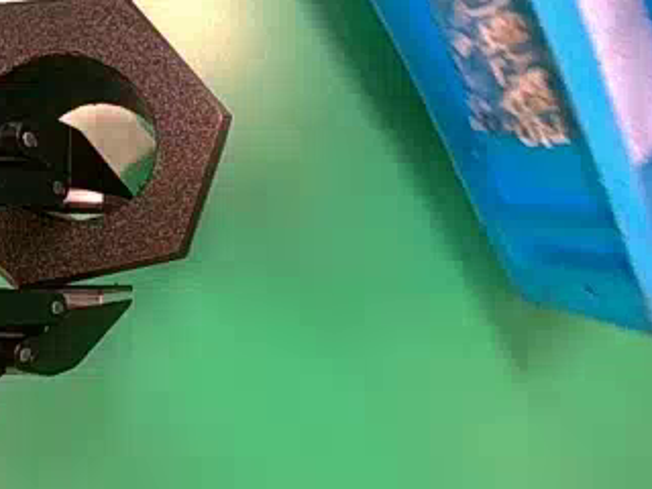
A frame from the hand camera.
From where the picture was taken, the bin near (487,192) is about 28.6 cm away.
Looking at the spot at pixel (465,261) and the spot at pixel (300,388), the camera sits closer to the spot at pixel (300,388).
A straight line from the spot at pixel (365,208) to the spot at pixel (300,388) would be 11.9 cm long.
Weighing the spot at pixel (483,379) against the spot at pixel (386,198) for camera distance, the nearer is the spot at pixel (386,198).
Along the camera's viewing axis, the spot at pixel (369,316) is 28.7 cm out.
